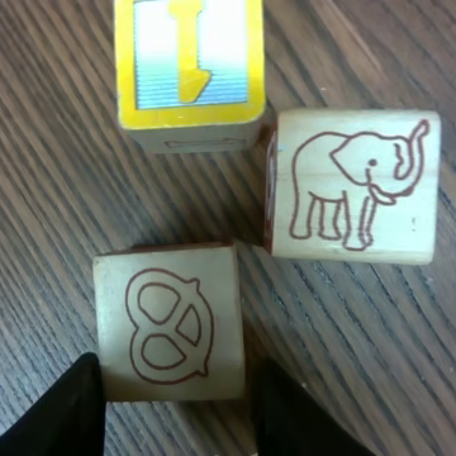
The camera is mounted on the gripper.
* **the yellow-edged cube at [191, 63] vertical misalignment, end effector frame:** 2.6 inches up
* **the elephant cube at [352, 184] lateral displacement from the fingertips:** 1.2 inches to the right
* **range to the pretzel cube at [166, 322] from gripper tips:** 0.8 inches
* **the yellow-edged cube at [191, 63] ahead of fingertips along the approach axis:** 0.6 inches
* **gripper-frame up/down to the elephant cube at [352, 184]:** 1.8 inches up
